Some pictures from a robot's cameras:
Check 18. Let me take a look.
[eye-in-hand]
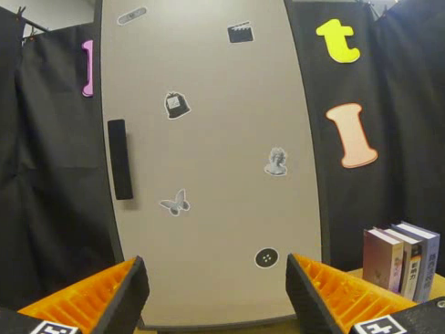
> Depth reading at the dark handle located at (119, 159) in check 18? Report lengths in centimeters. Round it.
45
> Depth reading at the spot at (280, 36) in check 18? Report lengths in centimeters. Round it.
46
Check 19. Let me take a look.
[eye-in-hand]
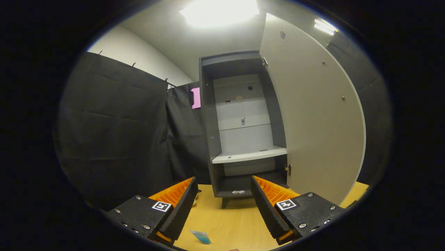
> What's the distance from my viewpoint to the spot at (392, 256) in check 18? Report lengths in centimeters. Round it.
53
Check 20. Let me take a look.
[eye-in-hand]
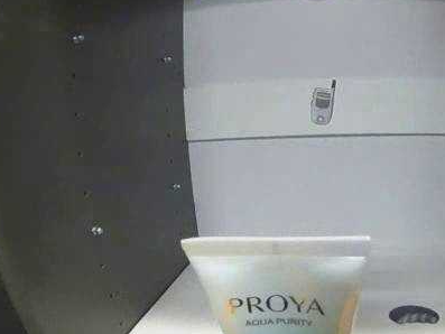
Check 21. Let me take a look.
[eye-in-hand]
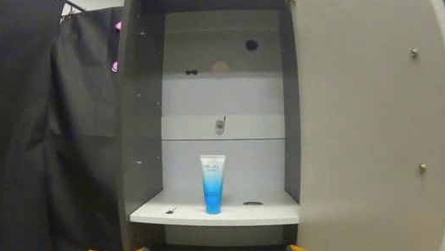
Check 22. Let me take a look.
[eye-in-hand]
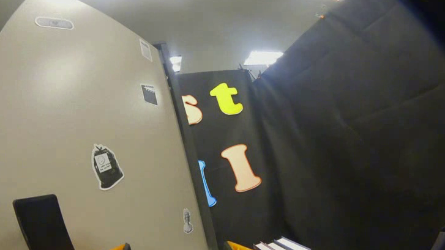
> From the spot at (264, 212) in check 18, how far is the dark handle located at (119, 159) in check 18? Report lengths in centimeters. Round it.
25
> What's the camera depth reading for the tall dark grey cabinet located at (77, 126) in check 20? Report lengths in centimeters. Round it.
27
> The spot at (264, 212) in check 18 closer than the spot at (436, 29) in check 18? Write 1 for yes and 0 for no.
1
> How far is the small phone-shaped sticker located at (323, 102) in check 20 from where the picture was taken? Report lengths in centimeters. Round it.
41
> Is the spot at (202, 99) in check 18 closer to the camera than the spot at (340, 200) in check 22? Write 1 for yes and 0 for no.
1
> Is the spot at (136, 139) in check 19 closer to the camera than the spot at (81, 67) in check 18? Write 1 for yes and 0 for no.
1
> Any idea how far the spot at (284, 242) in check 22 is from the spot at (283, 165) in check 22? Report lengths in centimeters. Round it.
67
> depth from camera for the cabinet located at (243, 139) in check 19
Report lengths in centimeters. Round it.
74
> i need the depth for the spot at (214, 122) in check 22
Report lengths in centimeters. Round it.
132
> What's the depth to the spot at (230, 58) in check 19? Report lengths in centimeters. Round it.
54
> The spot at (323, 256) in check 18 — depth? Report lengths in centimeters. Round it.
48
